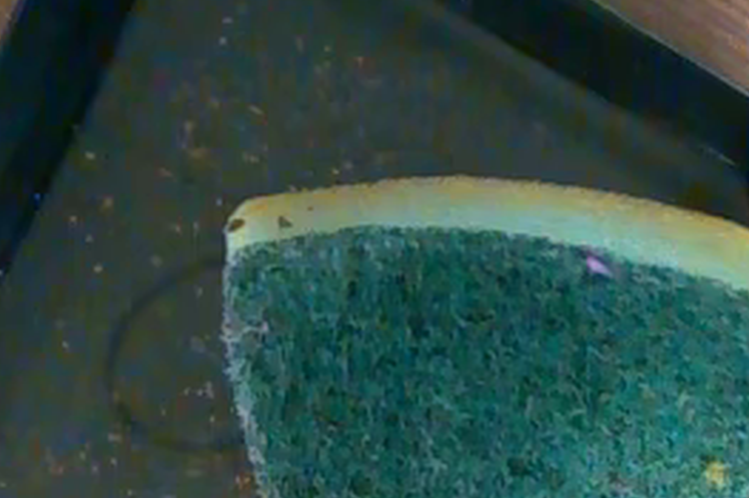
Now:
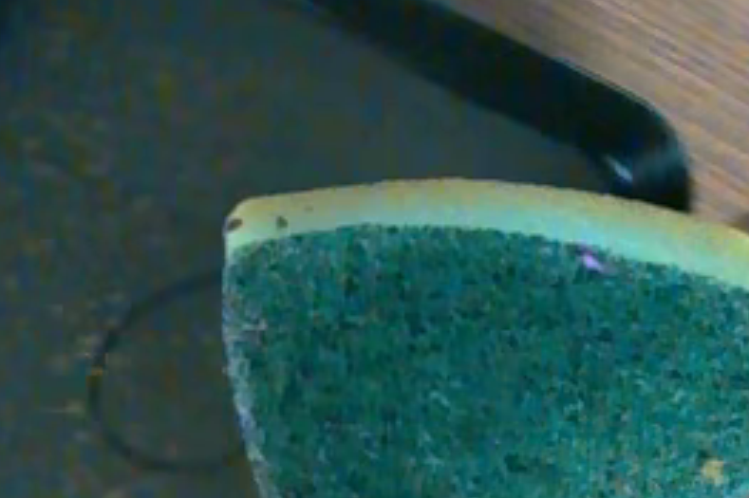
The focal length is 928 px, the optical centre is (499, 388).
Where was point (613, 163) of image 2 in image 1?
out of view
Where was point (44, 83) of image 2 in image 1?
[206, 68]
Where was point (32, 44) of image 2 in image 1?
[198, 28]
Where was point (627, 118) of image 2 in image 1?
out of view
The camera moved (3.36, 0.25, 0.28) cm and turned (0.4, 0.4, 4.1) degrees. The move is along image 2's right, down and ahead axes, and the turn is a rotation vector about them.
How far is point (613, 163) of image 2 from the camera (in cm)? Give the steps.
In image 1: out of view, so can't triangulate
Depth ≈ 24.7 cm
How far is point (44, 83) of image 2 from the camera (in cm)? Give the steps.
In image 1: (206, 68)
Lens distortion: small
Corrected for the turn = (206, 68) rotated by (-0.4, -0.4, -4.1) degrees = (178, 96)
Parallax in x = 178 - 44 = 134 px
Pixels from centre = 178 - 499 = -321 px
Depth = (focal length · move right - pixels from centre · move ahead) / parallax = (928 · 3.36 - (-321) · 0.28) / 134 = (3118.08 - (-89.88)) / 134 = 3207.96 / 134 = 23.9 cm
